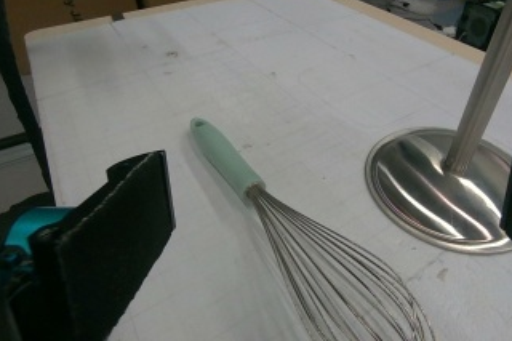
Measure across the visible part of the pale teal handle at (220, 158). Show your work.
True size ≈ 2.3 cm
Edge pixels: (212, 165), (233, 148)
Apparent size = √((233 − 212)² + (165 − 148)²) = 27 px
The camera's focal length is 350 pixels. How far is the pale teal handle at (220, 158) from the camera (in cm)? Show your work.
Distance from the camera = focal length × true size ÷ apparent size = 350 × 2.3 ÷ 27 = 29.8 cm
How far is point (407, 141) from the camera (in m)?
0.336
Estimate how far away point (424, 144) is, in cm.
32.9
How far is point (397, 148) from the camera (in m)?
0.328
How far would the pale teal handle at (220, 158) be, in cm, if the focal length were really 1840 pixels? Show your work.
Distance from the camera = focal length × true size ÷ apparent size = 1840 × 2.3 ÷ 27 = 156.7 cm
